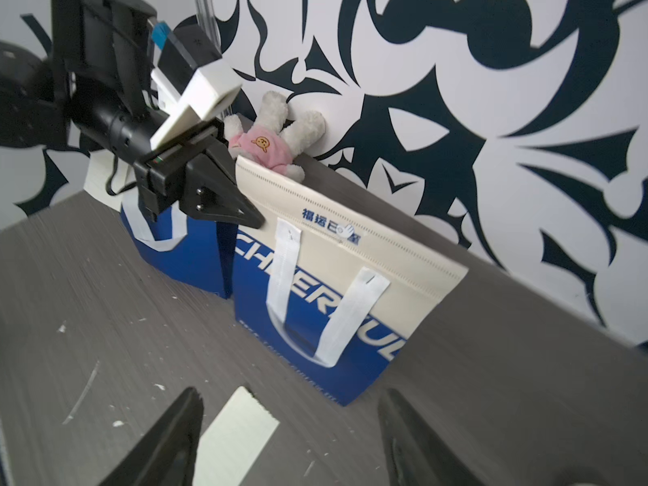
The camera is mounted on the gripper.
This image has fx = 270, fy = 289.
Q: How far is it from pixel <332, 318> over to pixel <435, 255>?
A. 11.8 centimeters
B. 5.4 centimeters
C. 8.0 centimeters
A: A
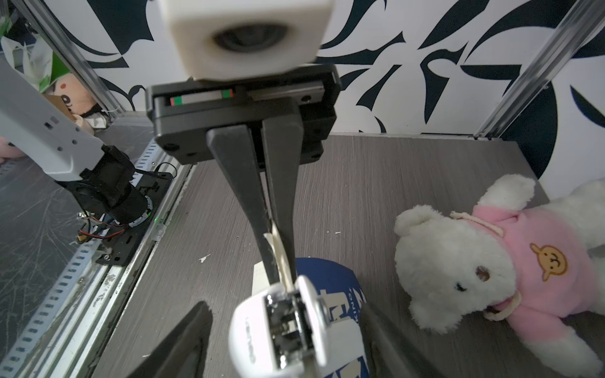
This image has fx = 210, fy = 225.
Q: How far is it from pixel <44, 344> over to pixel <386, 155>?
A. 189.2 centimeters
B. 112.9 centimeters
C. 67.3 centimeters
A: C
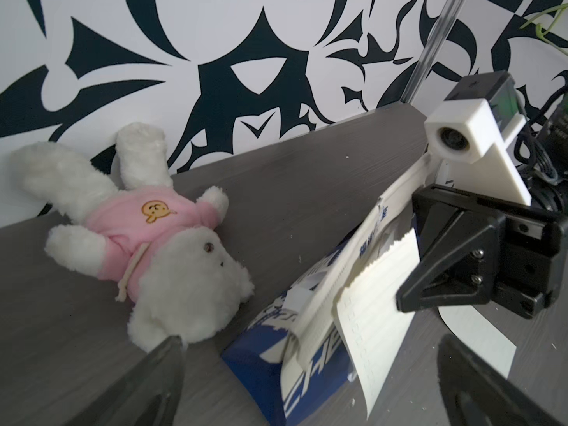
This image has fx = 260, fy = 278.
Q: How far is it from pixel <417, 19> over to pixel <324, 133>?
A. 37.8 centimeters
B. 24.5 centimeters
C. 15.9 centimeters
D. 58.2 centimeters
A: A
